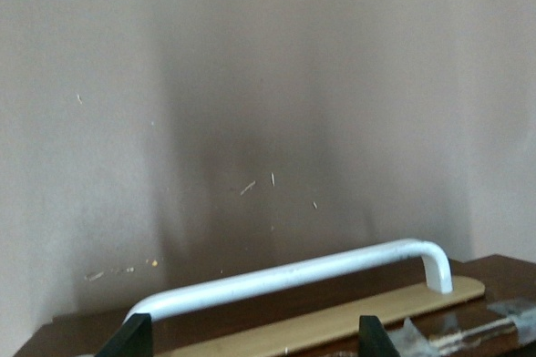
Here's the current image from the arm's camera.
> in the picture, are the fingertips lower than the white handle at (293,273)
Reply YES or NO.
YES
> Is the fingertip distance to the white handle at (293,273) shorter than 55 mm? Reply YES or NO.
YES
